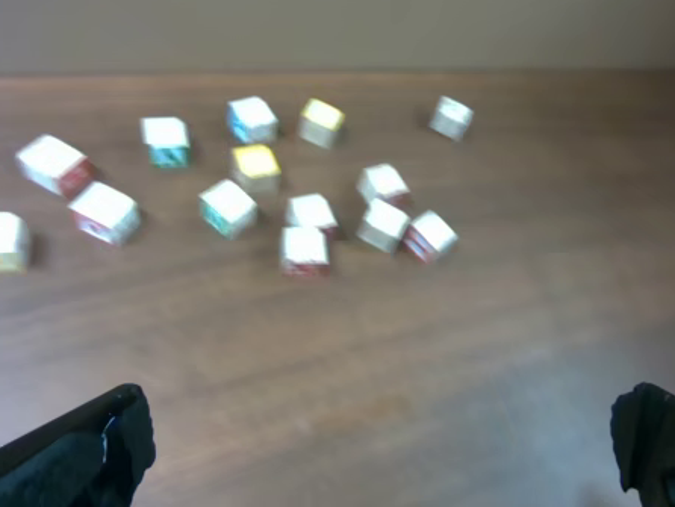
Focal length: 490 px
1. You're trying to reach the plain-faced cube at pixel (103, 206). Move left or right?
left
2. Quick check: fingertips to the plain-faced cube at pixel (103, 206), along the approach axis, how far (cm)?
27.2 centimeters
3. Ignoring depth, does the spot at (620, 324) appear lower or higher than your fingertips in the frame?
higher
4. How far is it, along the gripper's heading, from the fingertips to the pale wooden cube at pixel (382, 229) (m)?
0.327 meters
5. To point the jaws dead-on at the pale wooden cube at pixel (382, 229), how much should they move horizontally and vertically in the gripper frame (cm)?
0.8 centimeters to the left and 11.6 centimeters down
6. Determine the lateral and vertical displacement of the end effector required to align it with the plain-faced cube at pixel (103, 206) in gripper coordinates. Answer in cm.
21.8 centimeters to the left and 7.1 centimeters down
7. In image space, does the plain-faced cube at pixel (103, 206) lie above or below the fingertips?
above
